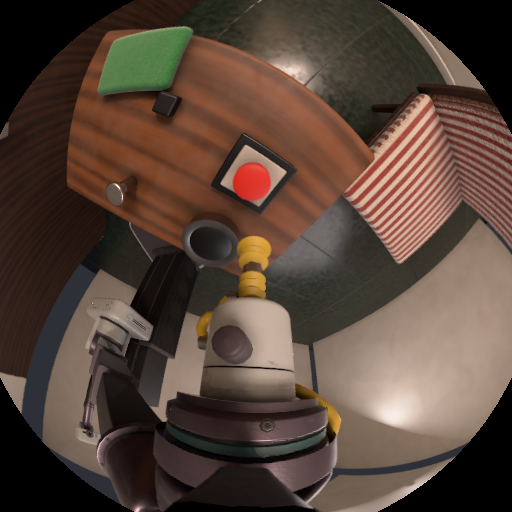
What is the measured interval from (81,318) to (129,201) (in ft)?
7.252

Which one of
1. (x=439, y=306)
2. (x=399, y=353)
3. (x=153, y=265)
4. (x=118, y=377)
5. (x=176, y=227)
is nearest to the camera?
(x=118, y=377)

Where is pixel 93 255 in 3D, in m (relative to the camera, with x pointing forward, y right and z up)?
(1.512, -2.124, 0.007)

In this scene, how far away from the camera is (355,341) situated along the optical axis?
2.269 meters

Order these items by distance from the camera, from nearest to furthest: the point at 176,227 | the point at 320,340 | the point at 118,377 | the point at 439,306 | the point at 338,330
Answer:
the point at 118,377, the point at 176,227, the point at 439,306, the point at 338,330, the point at 320,340

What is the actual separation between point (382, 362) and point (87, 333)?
12.838ft

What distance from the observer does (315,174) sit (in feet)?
0.808

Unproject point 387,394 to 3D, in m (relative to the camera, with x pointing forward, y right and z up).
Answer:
(1.292, 1.834, -1.931)

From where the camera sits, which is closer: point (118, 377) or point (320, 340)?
point (118, 377)

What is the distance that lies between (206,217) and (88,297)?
7.866 feet

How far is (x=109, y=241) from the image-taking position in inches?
53.50

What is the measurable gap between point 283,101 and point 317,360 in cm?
355.8

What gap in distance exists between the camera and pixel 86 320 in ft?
3.965

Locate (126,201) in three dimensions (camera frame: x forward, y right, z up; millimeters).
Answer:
(275, -273, 115)

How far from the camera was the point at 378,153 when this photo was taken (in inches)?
17.30

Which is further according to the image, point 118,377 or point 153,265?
point 153,265

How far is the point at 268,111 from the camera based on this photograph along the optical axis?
182 mm

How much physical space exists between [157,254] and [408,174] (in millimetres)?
1559

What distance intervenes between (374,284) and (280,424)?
7.394 ft

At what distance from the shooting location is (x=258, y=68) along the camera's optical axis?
133mm

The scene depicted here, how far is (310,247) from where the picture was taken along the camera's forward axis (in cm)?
137.4

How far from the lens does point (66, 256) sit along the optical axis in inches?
27.69

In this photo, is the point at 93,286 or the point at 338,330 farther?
the point at 338,330
